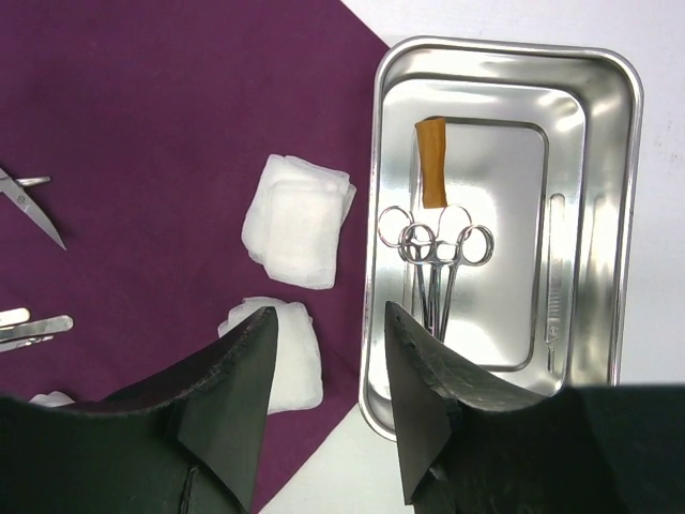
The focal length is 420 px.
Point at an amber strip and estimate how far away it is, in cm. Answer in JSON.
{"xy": [432, 161], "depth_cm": 28.4}
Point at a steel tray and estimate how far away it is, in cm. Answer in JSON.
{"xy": [515, 49], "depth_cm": 24.3}
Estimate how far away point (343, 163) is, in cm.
28.8
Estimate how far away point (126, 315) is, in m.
0.293
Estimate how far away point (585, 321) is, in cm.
28.6
